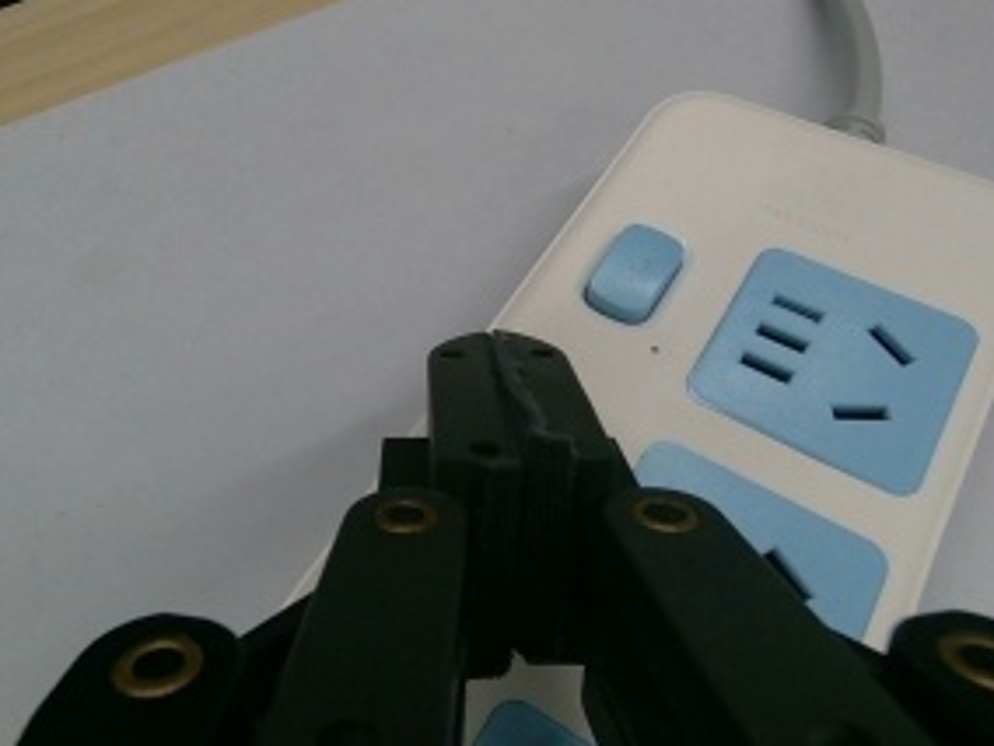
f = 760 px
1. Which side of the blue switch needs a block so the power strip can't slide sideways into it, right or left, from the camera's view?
right
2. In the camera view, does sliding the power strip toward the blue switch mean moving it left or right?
left
